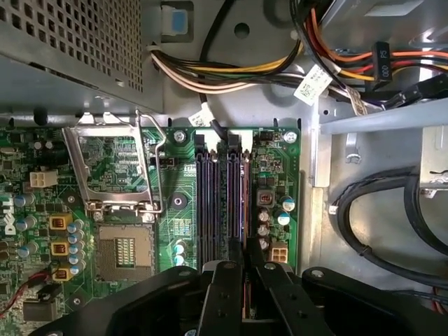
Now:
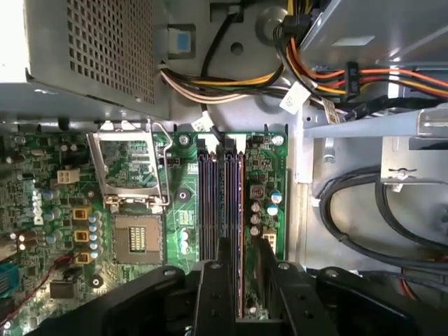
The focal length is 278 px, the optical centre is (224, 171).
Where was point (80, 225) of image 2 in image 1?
[58, 236]
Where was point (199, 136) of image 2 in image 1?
[197, 131]
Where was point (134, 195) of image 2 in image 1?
[121, 201]
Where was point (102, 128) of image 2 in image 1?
[81, 121]
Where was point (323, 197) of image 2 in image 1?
[341, 204]
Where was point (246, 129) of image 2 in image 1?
[252, 124]
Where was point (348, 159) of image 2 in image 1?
[372, 160]
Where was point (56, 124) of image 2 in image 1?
[31, 118]
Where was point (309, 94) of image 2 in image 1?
[330, 80]
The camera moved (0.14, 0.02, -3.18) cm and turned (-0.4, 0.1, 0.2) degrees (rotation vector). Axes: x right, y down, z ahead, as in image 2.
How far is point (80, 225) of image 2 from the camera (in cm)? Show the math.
Same point in image 1: (58, 236)
Lens distortion: small
With the camera's turn undone = (58, 236) rotated by (0.4, -0.1, -0.2) degrees = (58, 235)
Parallax in x = 58 − 80 = -22 px
Pixels from centre = 58 − 224 = -166 px
Depth = (focal length × move right − pixels from centre × move ahead) / parallax = (278 × 0.14 − (-166) × (-3.18)) / (-22) = (38.92 − 527.88) / (-22) = -488.96 / (-22) = 22.2 cm
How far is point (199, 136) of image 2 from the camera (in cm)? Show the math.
Same point in image 1: (197, 131)
Lens distortion: small
With the camera's turn undone = (197, 131) rotated by (0.4, -0.1, -0.2) degrees = (196, 129)
Parallax in y = 129 − 136 = -7 px, too small to triangulate
Estimated depth ≈ 20.8 cm
